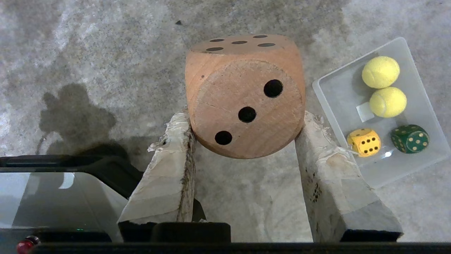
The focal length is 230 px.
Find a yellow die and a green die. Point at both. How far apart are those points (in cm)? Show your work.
Yellow die: pixel (363, 141), depth: about 48.3 cm
Green die: pixel (409, 138), depth: about 47.4 cm
Gap across the image: about 9.3 cm
Depth gap = 48.3 - 47.4 = 0.9 cm
Distance = sqrt(gap across the image^2 + depth gap^2) = sqrt(9.3^2 + 0.9^2) = 9.3 cm
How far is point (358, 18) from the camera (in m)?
0.488
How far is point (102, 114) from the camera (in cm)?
56.8
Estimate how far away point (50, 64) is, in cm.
55.3
